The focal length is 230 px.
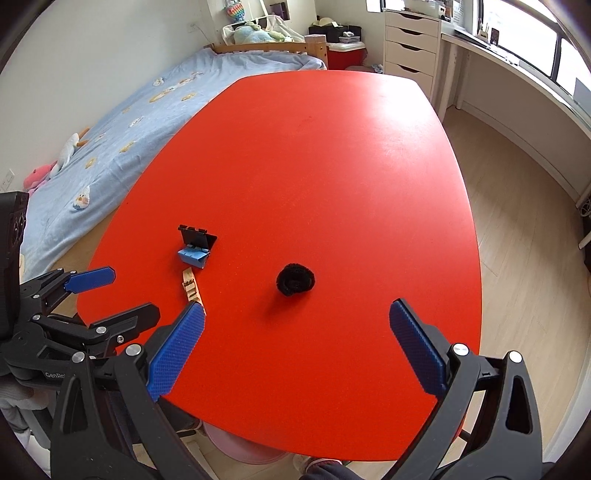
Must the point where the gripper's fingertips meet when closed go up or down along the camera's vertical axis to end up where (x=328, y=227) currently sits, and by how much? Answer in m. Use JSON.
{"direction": "up", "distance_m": 0.048}

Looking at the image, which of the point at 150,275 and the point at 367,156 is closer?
the point at 150,275

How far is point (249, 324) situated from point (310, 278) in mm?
68

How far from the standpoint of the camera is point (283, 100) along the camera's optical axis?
0.405 metres

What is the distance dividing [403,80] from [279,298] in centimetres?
58.9

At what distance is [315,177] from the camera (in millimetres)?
271

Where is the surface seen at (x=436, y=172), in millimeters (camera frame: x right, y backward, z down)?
(189, -251, -89)

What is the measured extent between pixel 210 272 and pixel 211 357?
8.8cm

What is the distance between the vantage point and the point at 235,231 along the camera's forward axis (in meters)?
0.245

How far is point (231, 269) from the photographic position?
0.220 m

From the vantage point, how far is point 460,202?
0.222 m

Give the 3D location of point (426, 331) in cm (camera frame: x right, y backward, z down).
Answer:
(5.5, -7.8, 3.9)

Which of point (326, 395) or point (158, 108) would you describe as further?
point (158, 108)

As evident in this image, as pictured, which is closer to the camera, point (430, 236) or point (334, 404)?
point (334, 404)

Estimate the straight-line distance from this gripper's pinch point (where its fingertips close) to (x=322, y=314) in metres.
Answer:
0.066

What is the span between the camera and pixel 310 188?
262 mm

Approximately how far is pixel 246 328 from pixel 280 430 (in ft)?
0.318

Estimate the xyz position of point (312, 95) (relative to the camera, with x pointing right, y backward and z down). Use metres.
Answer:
(0.036, -0.404, -0.299)

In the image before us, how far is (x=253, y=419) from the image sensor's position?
0.466ft

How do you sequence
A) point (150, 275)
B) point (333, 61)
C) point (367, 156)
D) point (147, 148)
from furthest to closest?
point (333, 61)
point (147, 148)
point (367, 156)
point (150, 275)

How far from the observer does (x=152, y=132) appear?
53.8cm

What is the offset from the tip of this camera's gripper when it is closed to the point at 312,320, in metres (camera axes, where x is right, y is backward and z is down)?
(0.013, -0.055, 0.032)

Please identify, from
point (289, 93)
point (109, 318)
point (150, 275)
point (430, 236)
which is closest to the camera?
point (109, 318)

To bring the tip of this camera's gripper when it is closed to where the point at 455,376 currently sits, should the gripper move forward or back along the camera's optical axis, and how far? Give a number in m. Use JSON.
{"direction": "back", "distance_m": 0.078}

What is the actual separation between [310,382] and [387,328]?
0.077 metres

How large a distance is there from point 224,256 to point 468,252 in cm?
26.0

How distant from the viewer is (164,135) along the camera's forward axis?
0.545m
